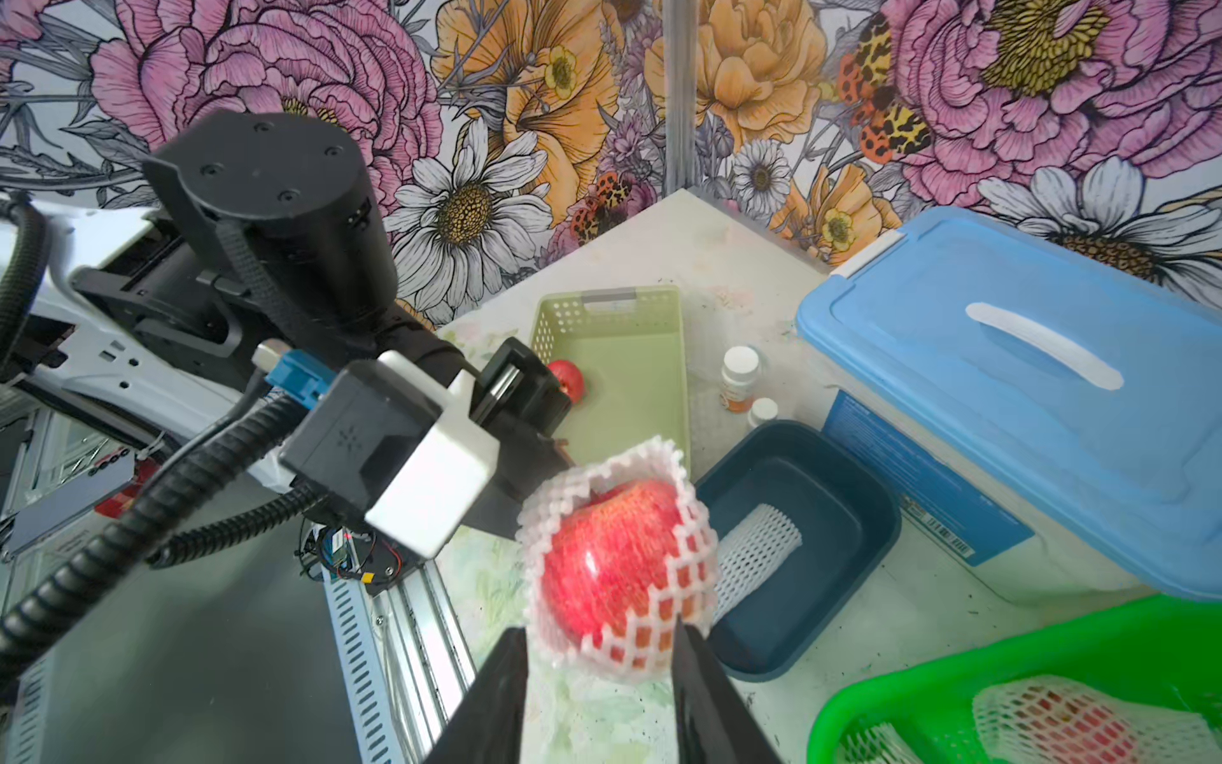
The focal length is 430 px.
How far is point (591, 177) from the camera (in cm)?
80.1
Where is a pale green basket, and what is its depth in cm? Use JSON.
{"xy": [613, 330], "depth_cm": 67.0}
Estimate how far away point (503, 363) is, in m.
0.197
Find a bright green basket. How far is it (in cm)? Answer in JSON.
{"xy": [923, 701], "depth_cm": 35.2}
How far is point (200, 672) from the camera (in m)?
0.500
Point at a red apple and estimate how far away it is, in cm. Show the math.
Pixel: (613, 542)
Edges: (549, 609), (679, 515)
Apparent size = sqrt((679 - 549)^2 + (609 - 515)^2) = 160 px
Physical size ≈ 5.0 cm
Depth = focal length * physical size / apparent size = 430 * 5.0 / 160 = 13.4 cm
